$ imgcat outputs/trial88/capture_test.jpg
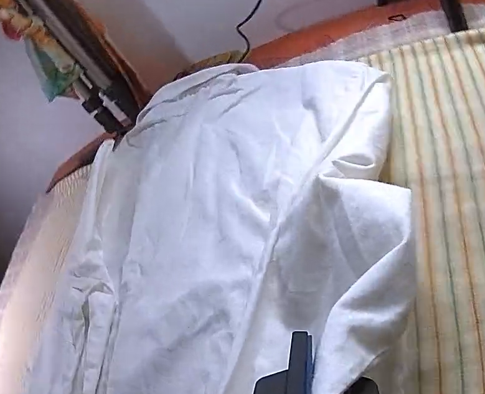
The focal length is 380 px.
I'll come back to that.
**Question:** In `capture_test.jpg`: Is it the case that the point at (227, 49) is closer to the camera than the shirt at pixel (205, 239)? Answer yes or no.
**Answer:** No

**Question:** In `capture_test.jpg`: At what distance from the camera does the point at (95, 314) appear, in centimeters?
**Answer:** 27.7

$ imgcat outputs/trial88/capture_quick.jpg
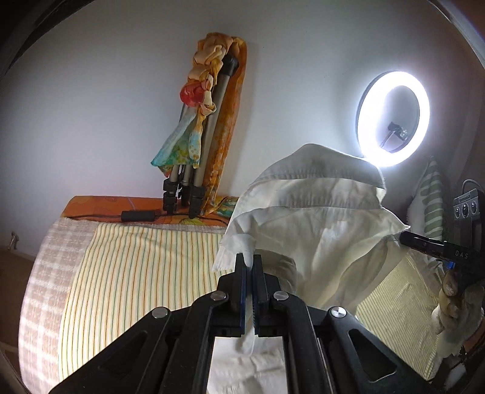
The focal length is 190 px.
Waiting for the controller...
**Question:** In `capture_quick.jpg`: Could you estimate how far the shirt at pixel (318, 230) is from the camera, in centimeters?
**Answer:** 15.2

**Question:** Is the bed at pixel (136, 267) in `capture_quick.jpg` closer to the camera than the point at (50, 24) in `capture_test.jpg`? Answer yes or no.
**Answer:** Yes

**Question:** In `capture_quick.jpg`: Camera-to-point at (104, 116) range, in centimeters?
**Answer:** 23.6

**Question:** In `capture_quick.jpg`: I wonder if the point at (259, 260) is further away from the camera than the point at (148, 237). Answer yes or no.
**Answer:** No

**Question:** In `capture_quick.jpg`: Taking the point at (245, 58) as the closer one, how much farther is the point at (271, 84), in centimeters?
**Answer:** 6.2

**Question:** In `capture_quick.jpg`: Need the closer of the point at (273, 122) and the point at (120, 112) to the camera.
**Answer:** point at (120, 112)

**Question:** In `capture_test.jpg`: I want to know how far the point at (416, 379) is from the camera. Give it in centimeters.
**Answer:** 13.9

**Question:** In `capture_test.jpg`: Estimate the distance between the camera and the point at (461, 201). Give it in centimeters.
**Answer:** 18.0

